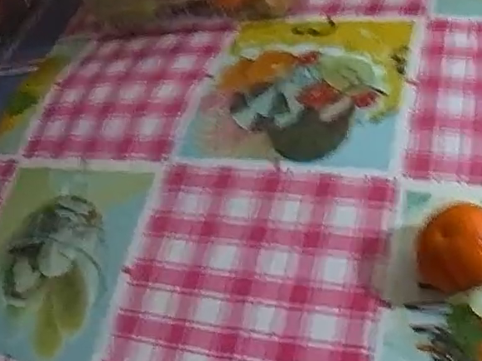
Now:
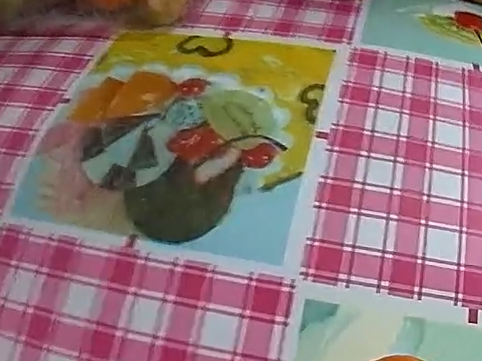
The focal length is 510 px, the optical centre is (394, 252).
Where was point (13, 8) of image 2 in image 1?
[148, 14]
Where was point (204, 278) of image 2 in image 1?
[331, 183]
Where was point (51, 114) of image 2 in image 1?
[199, 86]
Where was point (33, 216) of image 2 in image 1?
[197, 155]
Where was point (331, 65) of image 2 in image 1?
[412, 32]
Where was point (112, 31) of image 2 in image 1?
[236, 24]
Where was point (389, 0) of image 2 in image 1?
out of view
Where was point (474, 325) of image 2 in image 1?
out of view
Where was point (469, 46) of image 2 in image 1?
out of view
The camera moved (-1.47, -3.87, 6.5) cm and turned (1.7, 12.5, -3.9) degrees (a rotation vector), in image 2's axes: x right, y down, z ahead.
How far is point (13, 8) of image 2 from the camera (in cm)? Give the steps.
Match in image 1: (148, 14)
Lens distortion: too large to triangulate
Depth by eye ≈ 19.3 cm
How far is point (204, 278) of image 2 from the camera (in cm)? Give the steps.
Match in image 1: (331, 183)
Lens distortion: too large to triangulate
Depth by eye ≈ 16.5 cm
